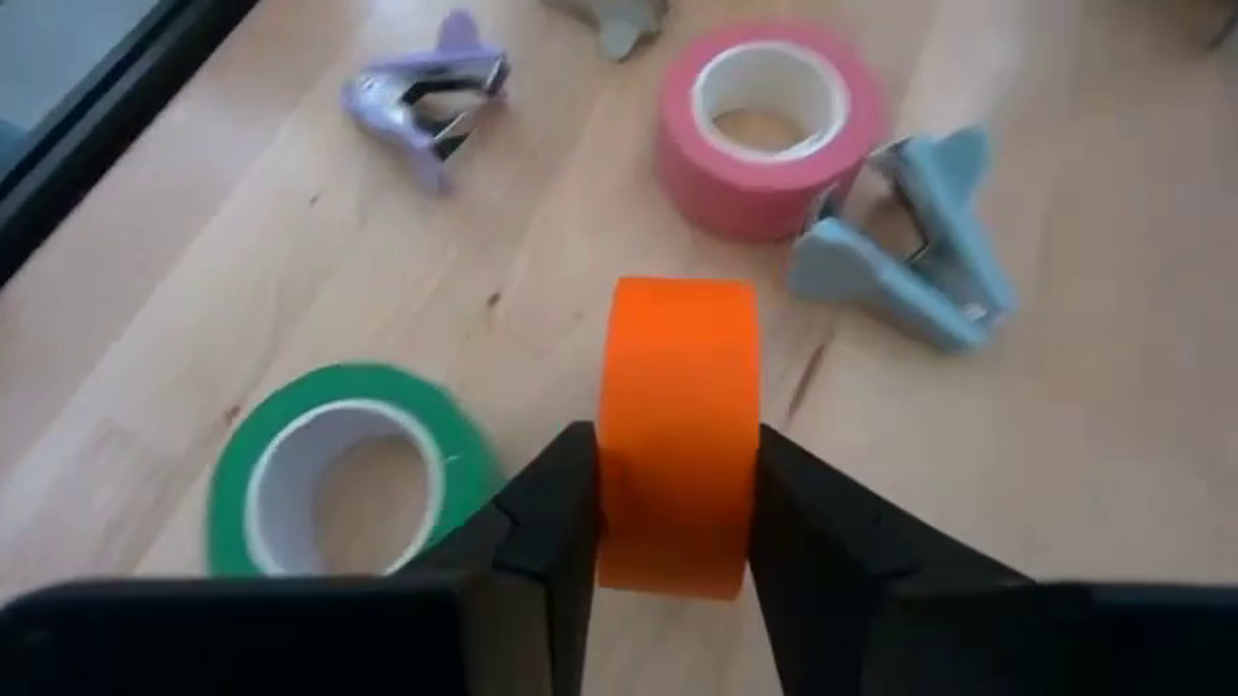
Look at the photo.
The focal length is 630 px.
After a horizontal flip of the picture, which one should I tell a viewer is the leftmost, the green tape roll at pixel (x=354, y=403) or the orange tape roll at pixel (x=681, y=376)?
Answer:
The orange tape roll
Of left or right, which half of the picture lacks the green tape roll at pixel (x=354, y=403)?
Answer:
Right
